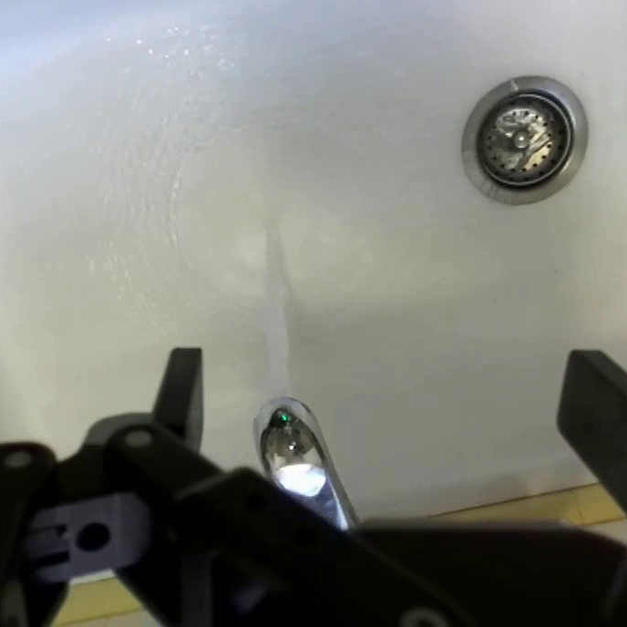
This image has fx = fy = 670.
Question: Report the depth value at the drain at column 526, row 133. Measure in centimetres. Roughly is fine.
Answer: Approximately 60 cm.

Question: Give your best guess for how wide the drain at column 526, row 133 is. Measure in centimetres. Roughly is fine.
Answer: 11 cm

